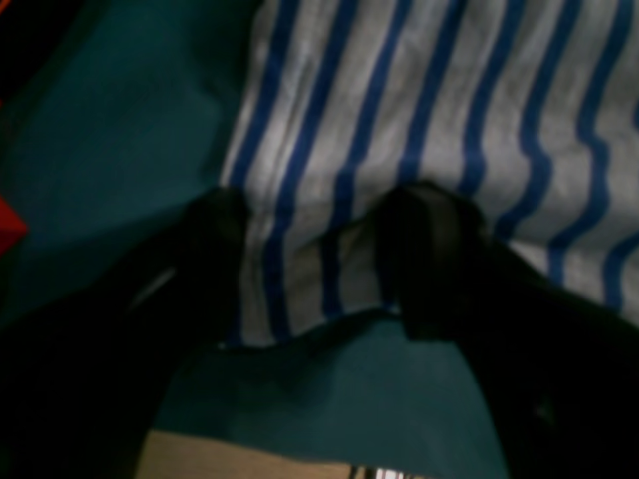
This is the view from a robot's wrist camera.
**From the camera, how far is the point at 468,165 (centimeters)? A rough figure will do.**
10

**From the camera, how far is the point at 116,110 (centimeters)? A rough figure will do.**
11

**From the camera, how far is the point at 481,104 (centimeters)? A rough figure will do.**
11

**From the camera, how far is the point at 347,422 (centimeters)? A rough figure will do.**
11

